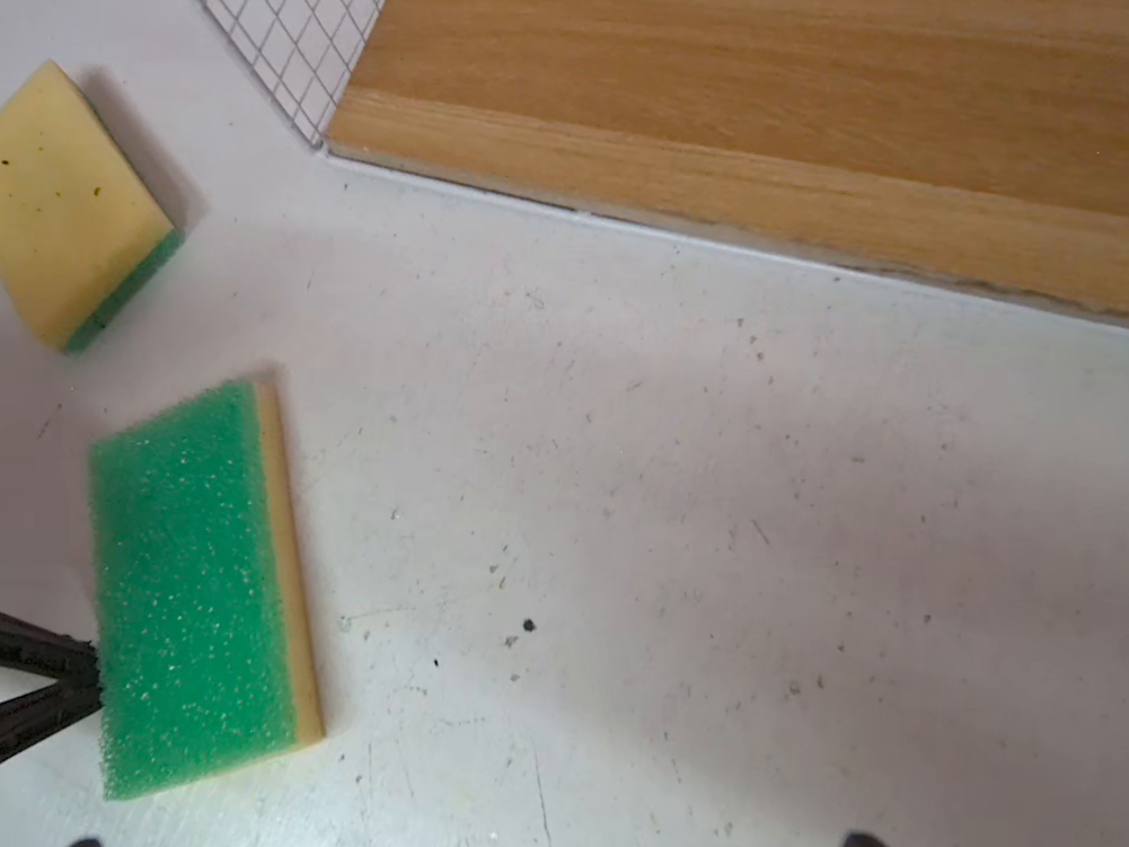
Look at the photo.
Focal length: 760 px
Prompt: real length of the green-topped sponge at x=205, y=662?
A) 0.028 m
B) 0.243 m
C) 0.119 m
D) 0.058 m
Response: C) 0.119 m

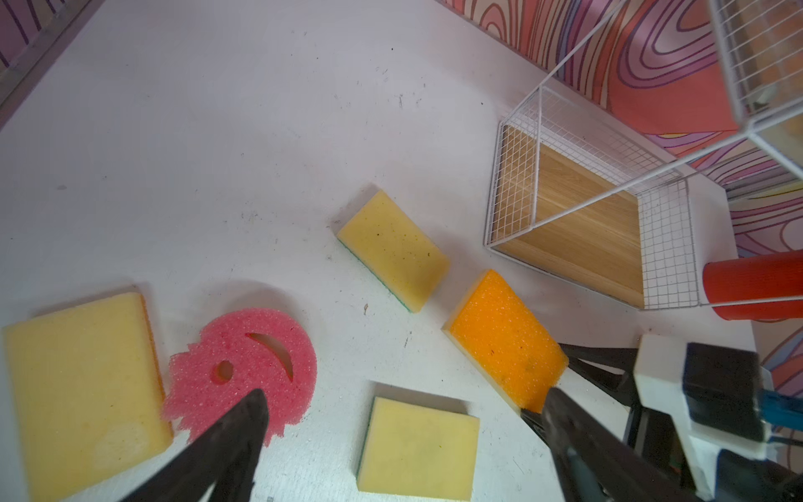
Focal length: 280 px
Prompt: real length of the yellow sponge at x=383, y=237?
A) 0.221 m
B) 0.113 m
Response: B) 0.113 m

